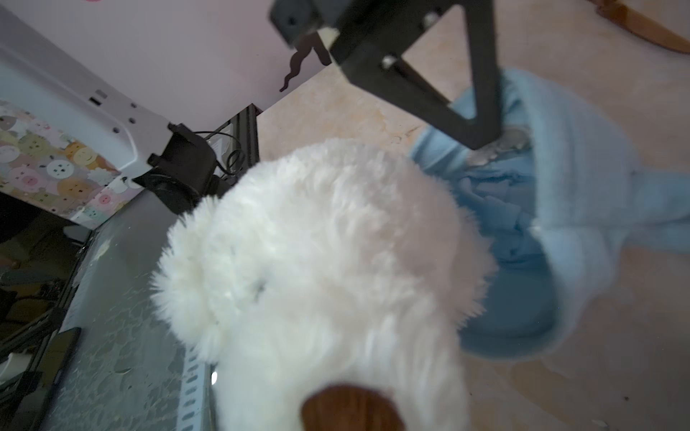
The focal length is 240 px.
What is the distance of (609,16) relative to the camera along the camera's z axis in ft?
0.88

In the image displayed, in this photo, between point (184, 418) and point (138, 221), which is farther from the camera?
point (138, 221)

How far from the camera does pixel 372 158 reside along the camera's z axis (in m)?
0.09

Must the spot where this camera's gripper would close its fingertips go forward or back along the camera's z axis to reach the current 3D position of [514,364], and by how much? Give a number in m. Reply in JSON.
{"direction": "forward", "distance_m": 0.081}

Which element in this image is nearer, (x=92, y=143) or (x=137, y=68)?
(x=92, y=143)

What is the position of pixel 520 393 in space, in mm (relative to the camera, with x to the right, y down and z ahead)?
(128, 122, 167)

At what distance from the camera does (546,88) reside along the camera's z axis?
0.329 feet

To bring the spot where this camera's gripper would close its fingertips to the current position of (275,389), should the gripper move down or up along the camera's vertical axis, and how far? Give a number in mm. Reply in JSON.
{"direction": "up", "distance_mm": 19}

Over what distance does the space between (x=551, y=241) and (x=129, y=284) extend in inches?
23.73

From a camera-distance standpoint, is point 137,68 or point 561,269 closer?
point 561,269

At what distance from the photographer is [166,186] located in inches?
10.93

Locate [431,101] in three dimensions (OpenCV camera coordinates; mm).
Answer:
(48, -48, 120)

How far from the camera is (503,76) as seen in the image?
0.11 meters

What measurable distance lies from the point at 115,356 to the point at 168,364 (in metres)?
0.13

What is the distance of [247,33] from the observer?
500mm

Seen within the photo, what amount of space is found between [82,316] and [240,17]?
63.4 centimetres

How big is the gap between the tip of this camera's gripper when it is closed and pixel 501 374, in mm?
161

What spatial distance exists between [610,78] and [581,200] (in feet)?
0.84

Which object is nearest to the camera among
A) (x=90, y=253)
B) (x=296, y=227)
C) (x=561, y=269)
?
(x=296, y=227)

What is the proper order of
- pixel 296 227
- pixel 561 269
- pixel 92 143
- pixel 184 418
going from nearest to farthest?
pixel 296 227 → pixel 561 269 → pixel 92 143 → pixel 184 418

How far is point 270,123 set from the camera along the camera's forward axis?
1.661 ft

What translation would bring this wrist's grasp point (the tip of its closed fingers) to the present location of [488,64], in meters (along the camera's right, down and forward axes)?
(0.065, -0.105, 0.007)

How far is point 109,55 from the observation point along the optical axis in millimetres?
468

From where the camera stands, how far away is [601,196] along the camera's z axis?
0.308 ft

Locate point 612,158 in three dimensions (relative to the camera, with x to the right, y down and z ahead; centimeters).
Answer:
(11.0, -1.7, 9.6)

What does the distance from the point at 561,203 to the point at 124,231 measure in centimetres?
75.6

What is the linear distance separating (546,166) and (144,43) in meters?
0.65
